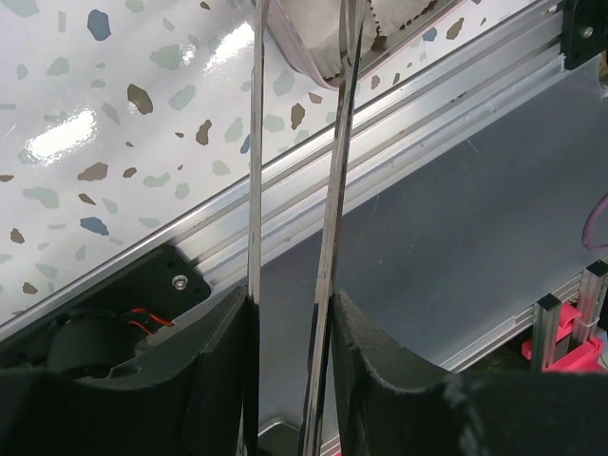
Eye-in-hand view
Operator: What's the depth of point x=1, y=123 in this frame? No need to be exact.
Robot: Around 22 cm.
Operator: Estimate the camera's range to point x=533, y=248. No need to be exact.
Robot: Its depth is about 55 cm.
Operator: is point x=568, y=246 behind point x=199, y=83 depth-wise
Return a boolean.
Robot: true
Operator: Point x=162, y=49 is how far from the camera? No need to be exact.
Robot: 23 cm.
